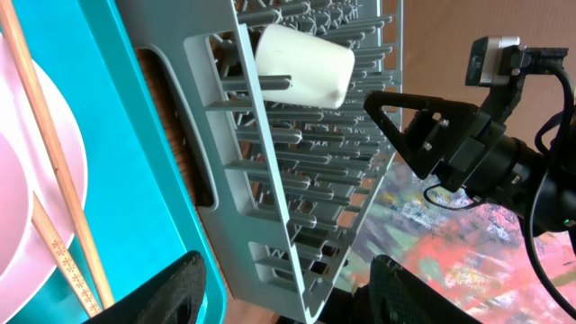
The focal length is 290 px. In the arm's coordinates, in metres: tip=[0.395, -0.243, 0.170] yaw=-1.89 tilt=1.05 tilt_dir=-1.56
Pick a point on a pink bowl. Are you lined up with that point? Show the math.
Pink bowl: pixel (14, 188)
Where the gripper would land if it went straight down: (73, 195)
Gap right in the image ~ -0.028 m
Gap up in the image ~ 0.013 m
Image right, in the arm's axes = (cos(yaw), sin(yaw)) = (cos(-1.89), sin(-1.89)) = (-0.314, -0.949)
Image up, in the arm's axes = (-sin(yaw), cos(yaw)) = (0.949, -0.314)
Move = gap right * image right + gap up * image up = -0.028 * (-0.314, -0.949) + 0.013 * (0.949, -0.314) = (0.021, 0.022) m
Target = tip + move = (0.395, -0.243) + (0.021, 0.022) = (0.416, -0.221) m
Distance to move = sqrt(0.021**2 + 0.022**2) = 0.030 m
Lined up (within 0.02 m)? 0.030 >= 0.02, so no
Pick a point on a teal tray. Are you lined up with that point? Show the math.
Teal tray: pixel (140, 214)
Where the gripper would land if it went straight down: (73, 195)
Gap right in the image ~ 0.058 m
Gap up in the image ~ -0.036 m
Image right, in the arm's axes = (cos(yaw), sin(yaw)) = (cos(-1.89), sin(-1.89)) = (-0.314, -0.949)
Image up, in the arm's axes = (-sin(yaw), cos(yaw)) = (0.949, -0.314)
Move = gap right * image right + gap up * image up = 0.058 * (-0.314, -0.949) + (-0.036) * (0.949, -0.314) = (-0.052, -0.044) m
Target = tip + move = (0.395, -0.243) + (-0.052, -0.044) = (0.343, -0.287) m
Distance to move = sqrt((-0.052)**2 + (-0.044)**2) = 0.068 m
Lined up (within 0.02 m)? 0.068 >= 0.02, so no
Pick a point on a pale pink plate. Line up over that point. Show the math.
Pale pink plate: pixel (32, 266)
Where the gripper would land if it went straight down: (73, 195)
Gap right in the image ~ -0.020 m
Gap up in the image ~ -0.039 m
Image right, in the arm's axes = (cos(yaw), sin(yaw)) = (cos(-1.89), sin(-1.89)) = (-0.314, -0.949)
Image up, in the arm's axes = (-sin(yaw), cos(yaw)) = (0.949, -0.314)
Move = gap right * image right + gap up * image up = -0.020 * (-0.314, -0.949) + (-0.039) * (0.949, -0.314) = (-0.031, 0.031) m
Target = tip + move = (0.395, -0.243) + (-0.031, 0.031) = (0.364, -0.212) m
Distance to move = sqrt((-0.031)**2 + 0.031**2) = 0.044 m
Already lined up (within 0.02 m)? 0.044 >= 0.02, so no
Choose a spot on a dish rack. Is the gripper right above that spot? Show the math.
Dish rack: pixel (294, 158)
Where the gripper would land if it went straight down: (73, 195)
Gap right in the image ~ 0.238 m
Gap up in the image ~ -0.009 m, ignoring height (the point only appears above the landing spot because of the viewpoint)
Image right, in the arm's axes = (cos(yaw), sin(yaw)) = (cos(-1.89), sin(-1.89)) = (-0.314, -0.949)
Image up, in the arm's axes = (-sin(yaw), cos(yaw)) = (0.949, -0.314)
Move = gap right * image right + gap up * image up = 0.238 * (-0.314, -0.949) + (-0.009) * (0.949, -0.314) = (-0.083, -0.223) m
Target = tip + move = (0.395, -0.243) + (-0.083, -0.223) = (0.312, -0.466) m
Distance to move = sqrt((-0.083)**2 + (-0.223)**2) = 0.238 m
Lined up (within 0.02 m)? 0.238 >= 0.02, so no
